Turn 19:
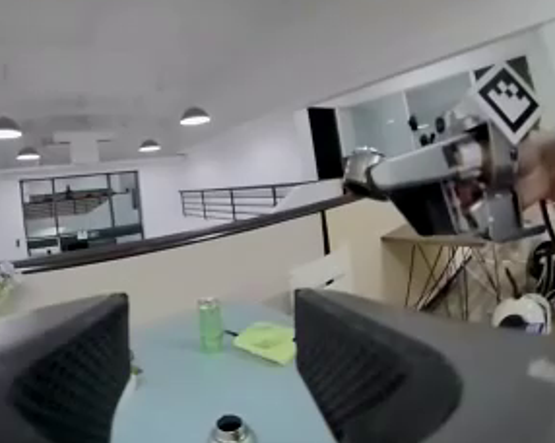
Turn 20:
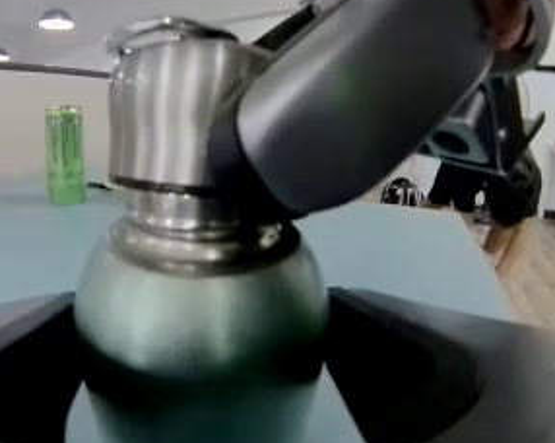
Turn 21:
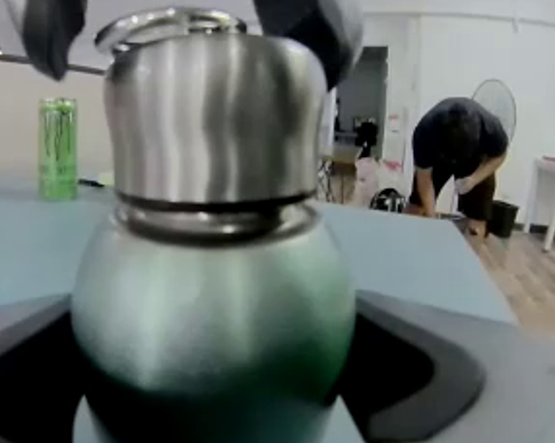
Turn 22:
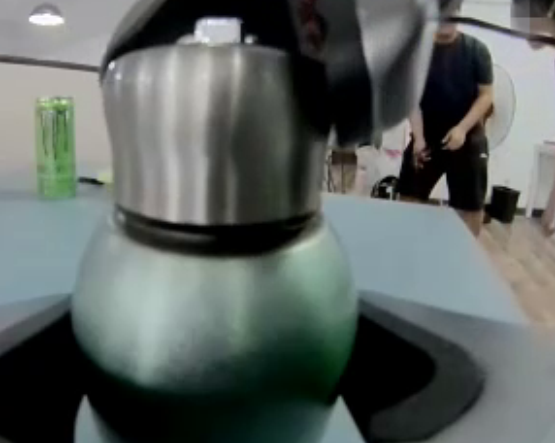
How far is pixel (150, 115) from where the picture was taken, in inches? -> 2.2
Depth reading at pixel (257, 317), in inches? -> 2.8
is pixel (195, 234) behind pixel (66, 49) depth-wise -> No.
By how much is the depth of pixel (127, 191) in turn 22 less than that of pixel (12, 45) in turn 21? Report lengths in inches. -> 133.4
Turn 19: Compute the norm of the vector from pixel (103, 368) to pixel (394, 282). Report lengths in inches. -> 83.6
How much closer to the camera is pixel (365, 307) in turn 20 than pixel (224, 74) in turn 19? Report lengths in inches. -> 197.2
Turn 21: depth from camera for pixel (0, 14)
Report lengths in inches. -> 119.7
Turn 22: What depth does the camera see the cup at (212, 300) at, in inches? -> 2.7
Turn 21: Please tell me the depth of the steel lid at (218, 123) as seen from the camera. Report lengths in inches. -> 2.3
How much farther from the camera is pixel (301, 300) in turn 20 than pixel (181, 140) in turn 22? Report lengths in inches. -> 1.4
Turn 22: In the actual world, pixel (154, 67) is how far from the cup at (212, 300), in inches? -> 2.1
